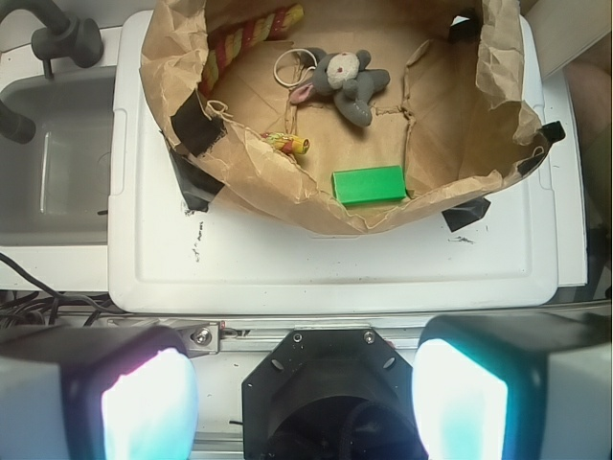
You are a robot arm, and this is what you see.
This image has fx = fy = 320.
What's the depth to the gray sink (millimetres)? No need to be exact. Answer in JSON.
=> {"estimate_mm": 336}
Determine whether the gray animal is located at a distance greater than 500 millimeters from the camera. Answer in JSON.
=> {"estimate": false}
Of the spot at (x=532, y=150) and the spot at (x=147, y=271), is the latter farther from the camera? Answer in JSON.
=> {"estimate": true}
